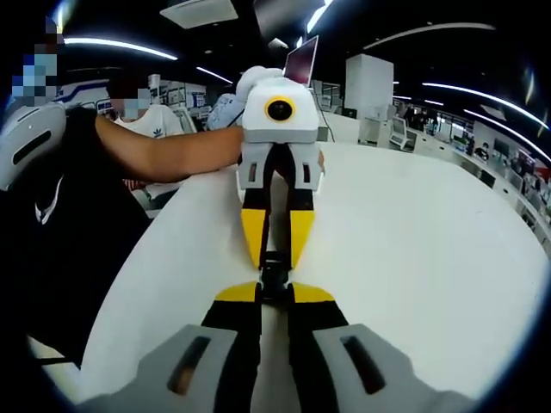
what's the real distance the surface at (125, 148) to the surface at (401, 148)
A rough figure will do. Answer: Best guess: 3443 mm.
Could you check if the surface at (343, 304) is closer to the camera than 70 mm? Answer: No.
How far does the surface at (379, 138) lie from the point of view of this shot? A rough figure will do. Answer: 3098 mm or so.
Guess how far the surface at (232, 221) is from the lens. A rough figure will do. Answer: About 203 mm.
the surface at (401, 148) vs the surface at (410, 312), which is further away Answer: The surface at (401, 148), it's more distant.
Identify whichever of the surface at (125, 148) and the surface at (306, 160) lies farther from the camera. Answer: The surface at (125, 148) is more distant.
